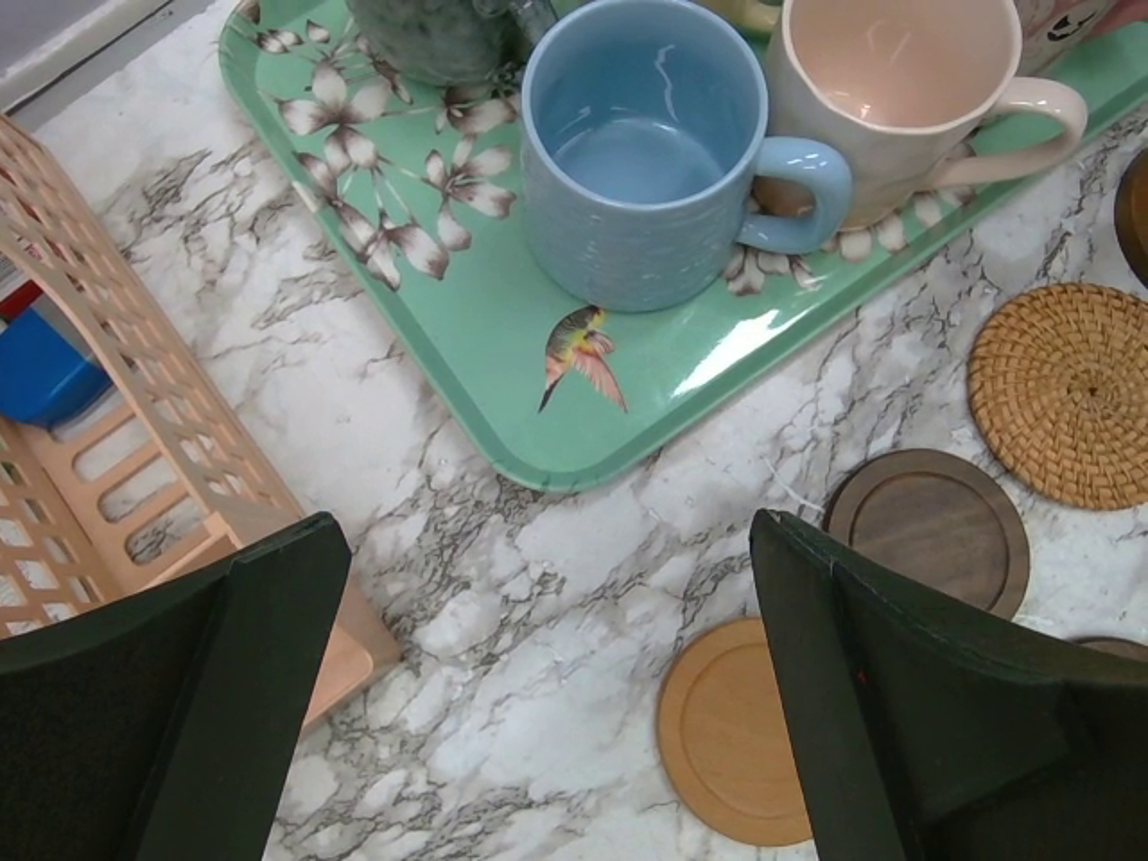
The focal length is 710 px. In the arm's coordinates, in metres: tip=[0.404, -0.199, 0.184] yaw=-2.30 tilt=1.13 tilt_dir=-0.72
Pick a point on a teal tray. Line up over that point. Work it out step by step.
Teal tray: pixel (404, 169)
Where the gripper would land: (568, 576)
Gap right in the image ≈ -0.080 m
Gap up in the image ≈ 0.198 m
Image right, in the arm's axes = (cos(yaw), sin(yaw)) = (cos(-2.30), sin(-2.30)) = (-0.666, -0.746)
Image up, in the arm's axes = (-sin(yaw), cos(yaw)) = (0.746, -0.666)
Move = gap right · image right + gap up · image up = -0.080 · (-0.666, -0.746) + 0.198 · (0.746, -0.666) = (0.201, -0.072) m
Goal = tip + move = (0.404, -0.199) + (0.201, -0.072) = (0.605, -0.271) m
Distance to move = √(0.201² + (-0.072)²) = 0.214 m
Lined up before moving (within 0.02 m)? 0.214 ≥ 0.02, so no
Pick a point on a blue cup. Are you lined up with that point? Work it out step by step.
Blue cup: pixel (648, 147)
Where the gripper would land: (568, 576)
Gap right in the image ≈ 0.040 m
Gap up in the image ≈ 0.199 m
Image right, in the arm's axes = (cos(yaw), sin(yaw)) = (cos(-2.30), sin(-2.30)) = (-0.666, -0.746)
Image up, in the arm's axes = (-sin(yaw), cos(yaw)) = (0.746, -0.666)
Move = gap right · image right + gap up · image up = 0.040 · (-0.666, -0.746) + 0.199 · (0.746, -0.666) = (0.122, -0.162) m
Goal = tip + move = (0.404, -0.199) + (0.122, -0.162) = (0.526, -0.361) m
Distance to move = √(0.122² + (-0.162)²) = 0.203 m
Lined up (within 0.02 m)? 0.203 ≥ 0.02, so no
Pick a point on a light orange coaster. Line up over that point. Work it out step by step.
Light orange coaster: pixel (723, 736)
Where the gripper would land: (568, 576)
Gap right in the image ≈ 0.064 m
Gap up in the image ≈ -0.067 m
Image right, in the arm's axes = (cos(yaw), sin(yaw)) = (cos(-2.30), sin(-2.30)) = (-0.666, -0.746)
Image up, in the arm's axes = (-sin(yaw), cos(yaw)) = (0.746, -0.666)
Move = gap right · image right + gap up · image up = 0.064 · (-0.666, -0.746) + (-0.067) · (0.746, -0.666) = (-0.093, -0.003) m
Goal = tip + move = (0.404, -0.199) + (-0.093, -0.003) = (0.311, -0.202) m
Distance to move = √((-0.093)² + (-0.003)²) = 0.093 m
Lined up before moving (within 0.02 m)? 0.093 ≥ 0.02, so no
